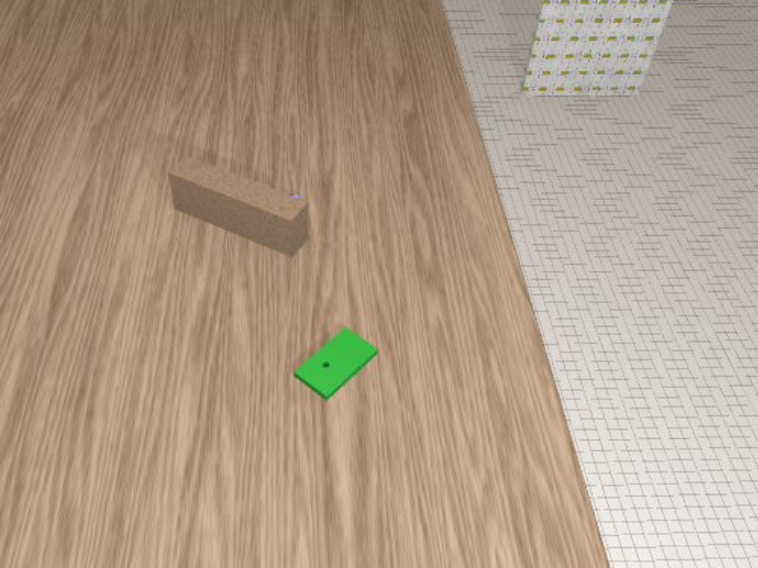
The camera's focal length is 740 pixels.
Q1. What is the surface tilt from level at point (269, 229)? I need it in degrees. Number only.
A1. 90

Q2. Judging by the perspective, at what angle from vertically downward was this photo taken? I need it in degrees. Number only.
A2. 43

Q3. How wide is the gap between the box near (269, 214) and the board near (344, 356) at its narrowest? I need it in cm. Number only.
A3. 14.8

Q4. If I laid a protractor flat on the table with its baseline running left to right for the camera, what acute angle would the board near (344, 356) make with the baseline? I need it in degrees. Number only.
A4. 51

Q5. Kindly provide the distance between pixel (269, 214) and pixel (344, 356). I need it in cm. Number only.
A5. 22.5

